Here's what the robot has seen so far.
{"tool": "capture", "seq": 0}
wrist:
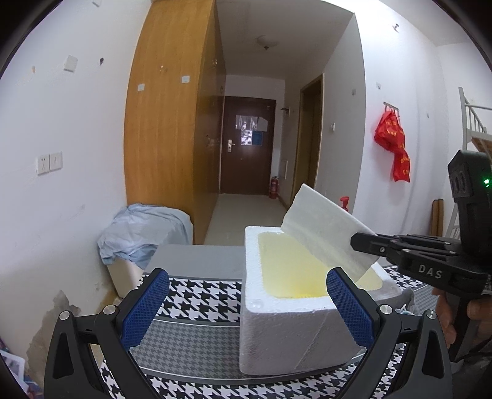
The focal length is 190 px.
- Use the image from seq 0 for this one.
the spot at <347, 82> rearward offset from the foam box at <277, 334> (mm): 1093
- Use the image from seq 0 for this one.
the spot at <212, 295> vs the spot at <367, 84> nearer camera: spot at <212, 295>
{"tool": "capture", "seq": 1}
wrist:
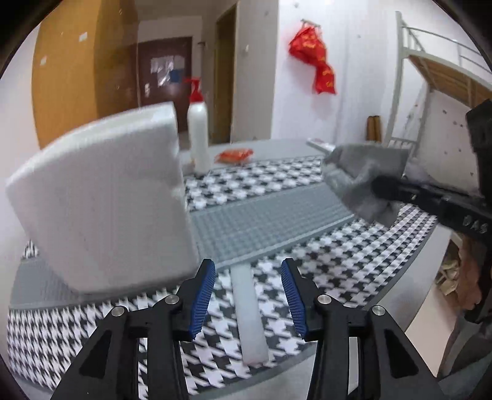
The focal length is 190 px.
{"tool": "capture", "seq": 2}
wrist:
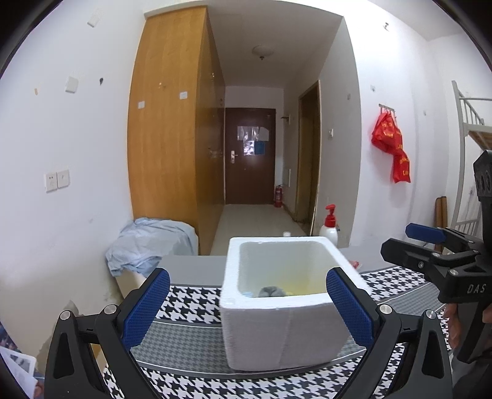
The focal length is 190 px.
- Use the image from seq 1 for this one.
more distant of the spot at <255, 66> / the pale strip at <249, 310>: spot at <255, 66>
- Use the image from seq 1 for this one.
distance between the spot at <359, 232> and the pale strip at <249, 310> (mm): 206
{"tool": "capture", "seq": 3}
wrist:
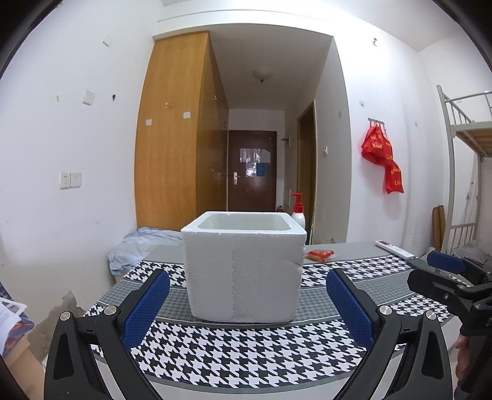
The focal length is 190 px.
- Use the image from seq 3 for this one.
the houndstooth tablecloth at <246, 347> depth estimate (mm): 228
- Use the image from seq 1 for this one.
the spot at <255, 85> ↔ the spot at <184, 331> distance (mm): 1748
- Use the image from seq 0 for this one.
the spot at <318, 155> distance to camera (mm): 2034
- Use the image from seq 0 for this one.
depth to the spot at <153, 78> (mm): 1016
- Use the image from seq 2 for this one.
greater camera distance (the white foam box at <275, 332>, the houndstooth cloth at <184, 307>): houndstooth cloth
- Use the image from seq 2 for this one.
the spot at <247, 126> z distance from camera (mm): 3579
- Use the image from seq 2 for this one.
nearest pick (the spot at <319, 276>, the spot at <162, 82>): spot at <319, 276>
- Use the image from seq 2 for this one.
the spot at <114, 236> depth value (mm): 1121
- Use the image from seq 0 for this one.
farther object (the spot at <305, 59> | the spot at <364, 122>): spot at <305, 59>
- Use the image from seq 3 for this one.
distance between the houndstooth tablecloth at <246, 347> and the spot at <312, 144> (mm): 2706
